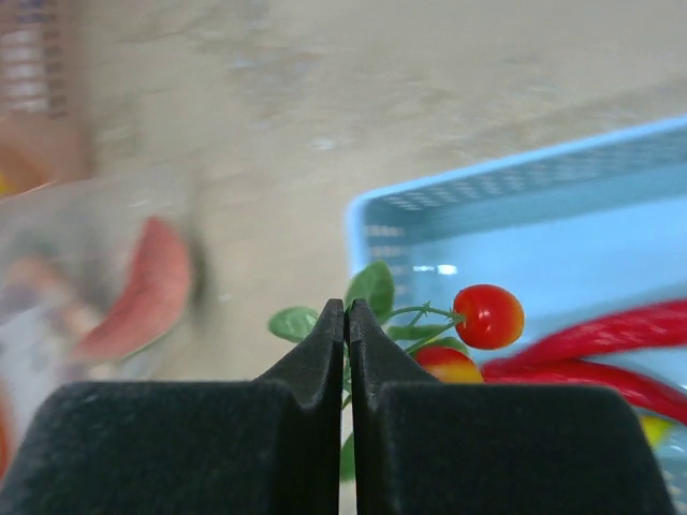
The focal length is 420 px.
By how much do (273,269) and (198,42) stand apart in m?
0.25

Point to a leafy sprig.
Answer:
(373, 288)

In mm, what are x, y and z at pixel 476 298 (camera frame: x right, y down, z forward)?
(74, 21, 249)

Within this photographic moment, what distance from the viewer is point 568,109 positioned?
0.29m

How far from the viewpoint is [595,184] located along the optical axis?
0.933 ft

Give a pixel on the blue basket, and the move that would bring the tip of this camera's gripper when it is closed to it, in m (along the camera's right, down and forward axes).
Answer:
(601, 182), offset (0.171, -0.070, 0.133)

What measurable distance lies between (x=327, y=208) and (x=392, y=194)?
0.398 ft

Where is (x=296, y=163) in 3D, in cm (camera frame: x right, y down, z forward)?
(-4.9, -9.2, 38.8)

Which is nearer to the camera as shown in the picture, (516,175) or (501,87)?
(516,175)

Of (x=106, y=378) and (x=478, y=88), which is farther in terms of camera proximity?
(x=106, y=378)

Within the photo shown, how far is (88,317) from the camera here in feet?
1.48

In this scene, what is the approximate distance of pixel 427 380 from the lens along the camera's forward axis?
0.08 m

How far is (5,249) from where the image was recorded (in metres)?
0.46

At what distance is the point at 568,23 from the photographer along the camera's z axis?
0.953 feet

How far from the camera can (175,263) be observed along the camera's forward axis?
41.3 cm

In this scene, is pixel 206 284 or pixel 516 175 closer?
pixel 516 175

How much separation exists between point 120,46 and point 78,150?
5.33 inches

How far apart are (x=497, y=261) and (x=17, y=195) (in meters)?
0.56

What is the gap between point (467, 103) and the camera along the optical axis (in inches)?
12.66
